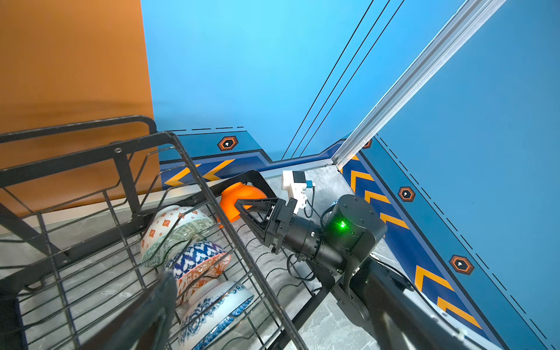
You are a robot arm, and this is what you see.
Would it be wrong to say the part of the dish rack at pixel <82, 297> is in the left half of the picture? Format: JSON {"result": "no"}
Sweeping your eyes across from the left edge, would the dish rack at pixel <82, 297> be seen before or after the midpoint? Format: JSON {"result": "before"}
